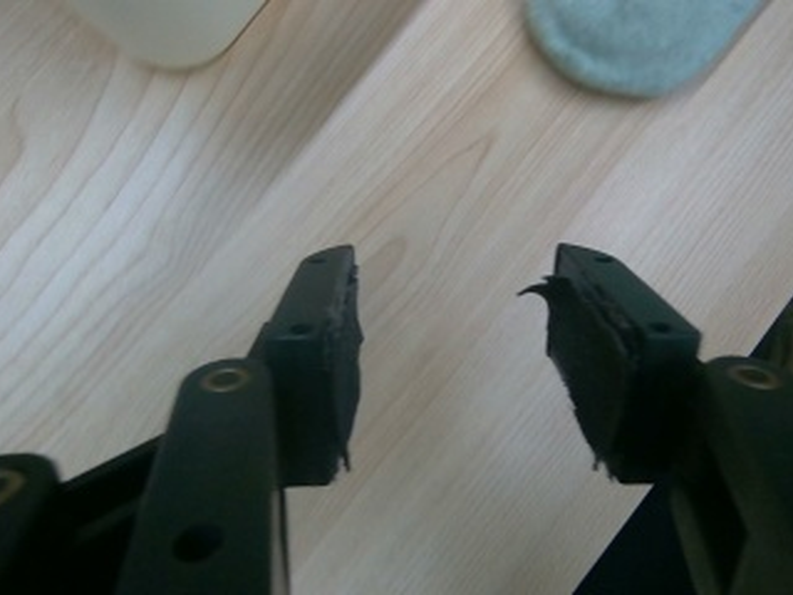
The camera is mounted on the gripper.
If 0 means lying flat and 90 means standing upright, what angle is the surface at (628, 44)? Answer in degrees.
6
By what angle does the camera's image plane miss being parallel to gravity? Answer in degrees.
88
